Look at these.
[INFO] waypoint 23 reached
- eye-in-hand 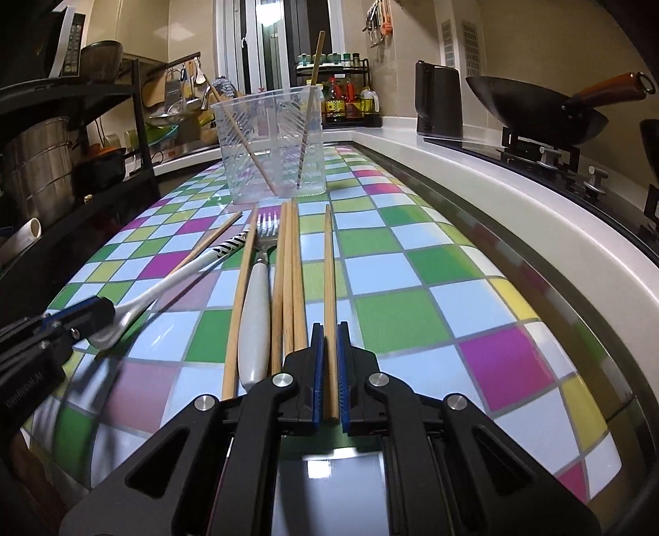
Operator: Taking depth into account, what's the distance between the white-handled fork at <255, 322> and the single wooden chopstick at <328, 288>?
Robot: 54 mm
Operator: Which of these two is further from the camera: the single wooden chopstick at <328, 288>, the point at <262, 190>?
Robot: the point at <262, 190>
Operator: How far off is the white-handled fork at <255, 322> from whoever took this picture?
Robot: 133 mm
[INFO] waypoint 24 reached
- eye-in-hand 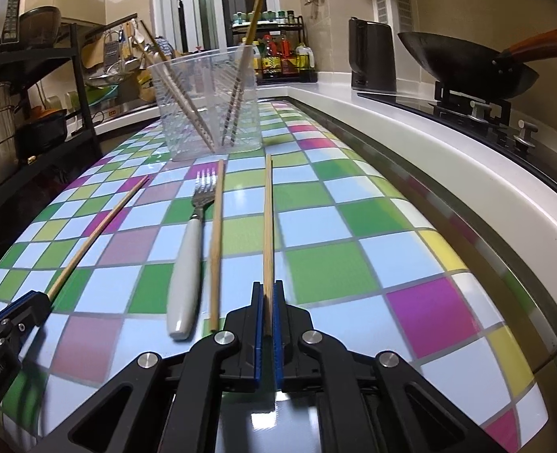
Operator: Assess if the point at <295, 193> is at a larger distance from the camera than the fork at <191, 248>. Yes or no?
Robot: yes
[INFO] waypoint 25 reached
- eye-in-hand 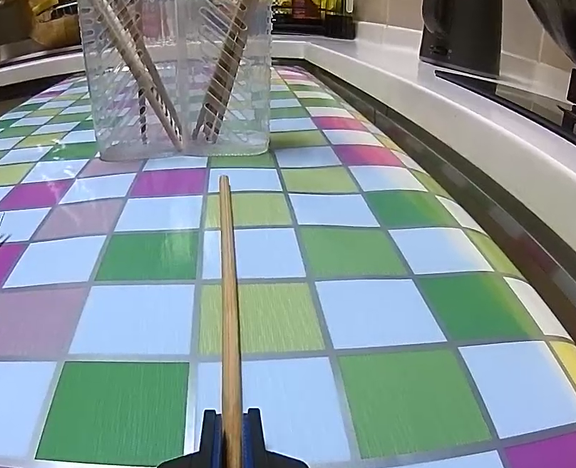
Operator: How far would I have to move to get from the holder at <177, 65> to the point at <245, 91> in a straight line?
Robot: 56 mm
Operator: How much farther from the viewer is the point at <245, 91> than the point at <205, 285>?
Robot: 143 mm
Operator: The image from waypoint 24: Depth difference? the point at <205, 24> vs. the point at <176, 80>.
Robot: 831 mm
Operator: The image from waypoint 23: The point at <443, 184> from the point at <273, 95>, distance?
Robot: 253 mm
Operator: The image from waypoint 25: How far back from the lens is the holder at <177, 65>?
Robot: 317 mm
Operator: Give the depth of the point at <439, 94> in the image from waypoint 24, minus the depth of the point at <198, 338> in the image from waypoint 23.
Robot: 329 mm
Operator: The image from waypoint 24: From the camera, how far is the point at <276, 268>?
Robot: 152 mm
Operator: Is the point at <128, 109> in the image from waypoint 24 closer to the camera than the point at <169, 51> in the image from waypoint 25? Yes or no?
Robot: no
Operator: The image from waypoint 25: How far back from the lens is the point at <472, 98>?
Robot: 421 mm
